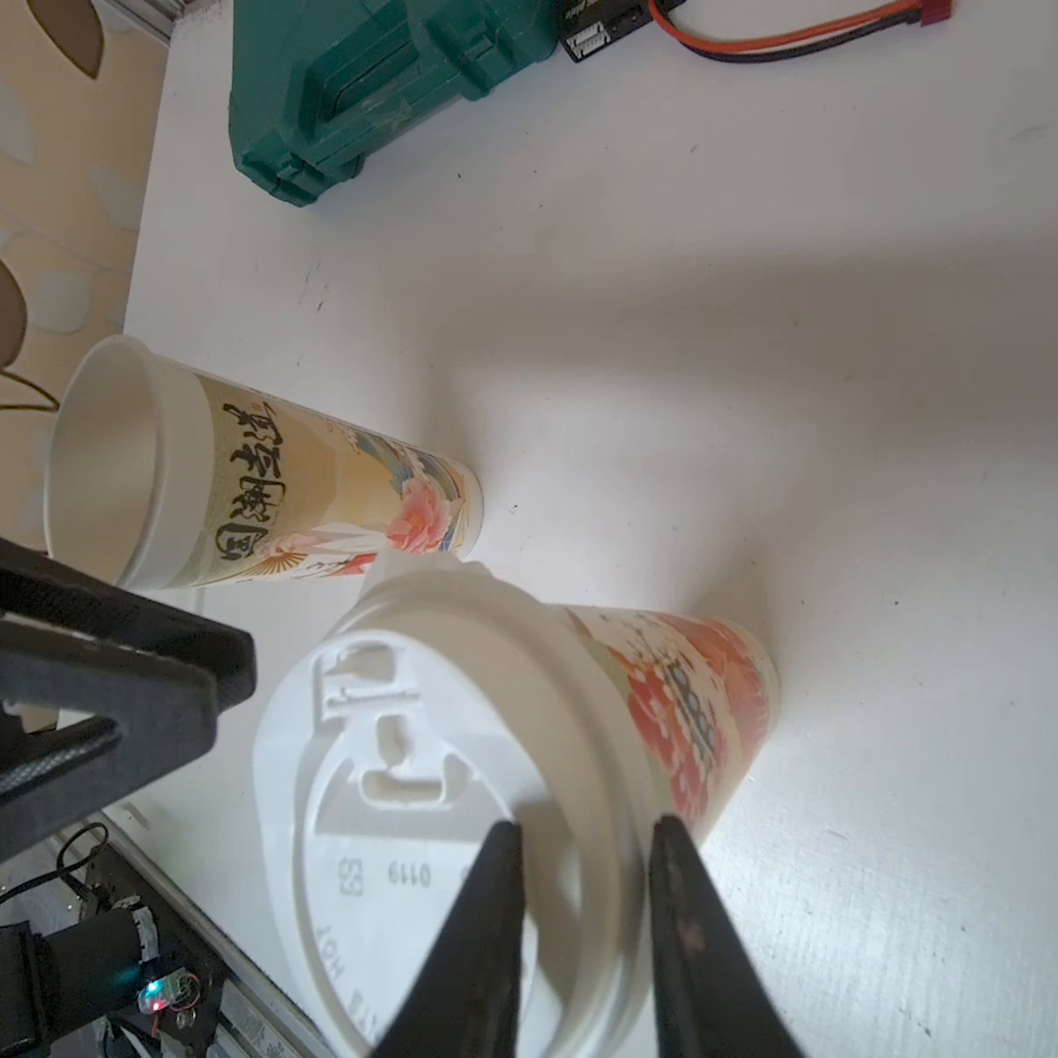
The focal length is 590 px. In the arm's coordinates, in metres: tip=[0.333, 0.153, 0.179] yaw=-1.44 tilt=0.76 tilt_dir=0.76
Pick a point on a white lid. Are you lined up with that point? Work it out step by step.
White lid: pixel (448, 721)
Going straight down, the gripper lands at: (587, 850)
Gap right in the image ≈ -0.028 m
Gap up in the image ≈ 0.017 m
Image right, in the arm's axes = (cos(yaw), sin(yaw)) = (cos(-1.44), sin(-1.44)) = (0.130, -0.991)
Image up, in the arm's axes = (-sin(yaw), cos(yaw)) = (0.991, 0.130)
Move = gap right · image right + gap up · image up = -0.028 · (0.130, -0.991) + 0.017 · (0.991, 0.130) = (0.013, 0.030) m
New position = tip + move = (0.333, 0.153) + (0.013, 0.030) = (0.346, 0.183) m
Distance to move = √(0.013² + 0.030²) = 0.033 m
Lined up (within 0.02 m)? 0.033 ≥ 0.02, so no
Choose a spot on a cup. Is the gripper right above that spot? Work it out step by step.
Cup: pixel (206, 482)
Going straight down, the gripper lands at: (587, 850)
Gap right in the image ≈ -0.158 m
Gap up in the image ≈ 0.073 m
Image right, in the arm's axes = (cos(yaw), sin(yaw)) = (cos(-1.44), sin(-1.44)) = (0.130, -0.991)
Image up, in the arm's axes = (-sin(yaw), cos(yaw)) = (0.991, 0.130)
Move = gap right · image right + gap up · image up = -0.158 · (0.130, -0.991) + 0.073 · (0.991, 0.130) = (0.052, 0.166) m
New position = tip + move = (0.333, 0.153) + (0.052, 0.166) = (0.385, 0.319) m
Distance to move = √(0.052² + 0.166²) = 0.174 m
Lined up (within 0.02 m)? 0.174 ≥ 0.02, so no
